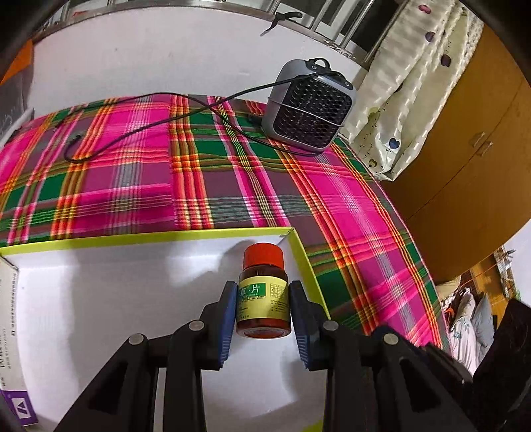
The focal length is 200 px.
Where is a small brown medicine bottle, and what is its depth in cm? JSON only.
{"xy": [262, 315], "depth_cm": 9.9}
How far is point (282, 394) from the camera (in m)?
0.115
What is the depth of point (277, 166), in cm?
25.4
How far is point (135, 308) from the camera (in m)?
0.113
